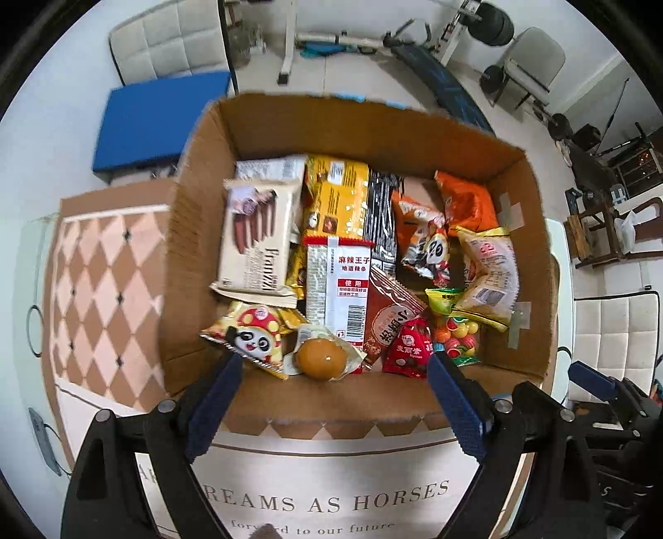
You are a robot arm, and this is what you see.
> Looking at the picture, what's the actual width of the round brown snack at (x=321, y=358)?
~45 mm
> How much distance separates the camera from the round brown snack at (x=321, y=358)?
~216 mm
